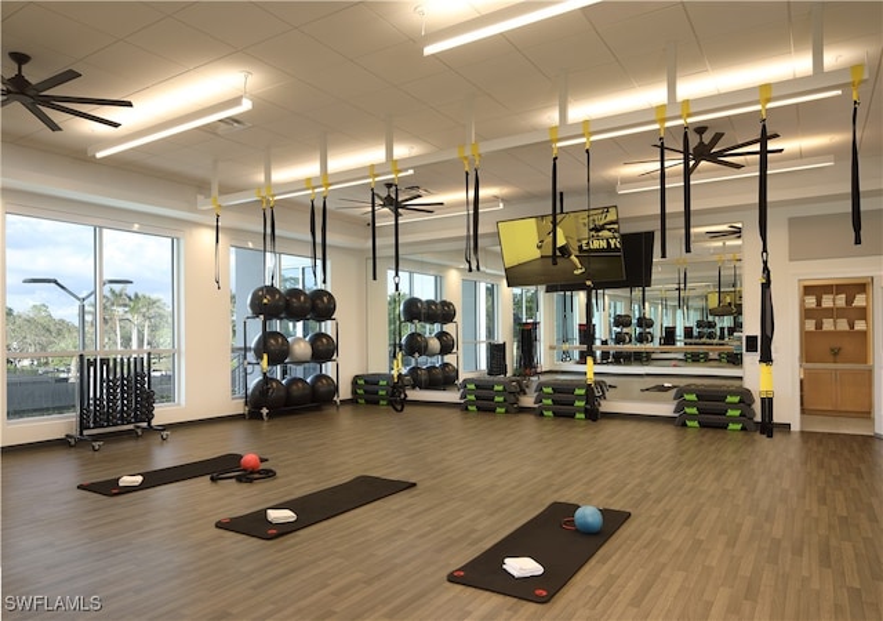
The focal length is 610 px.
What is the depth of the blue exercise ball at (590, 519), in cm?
361.1
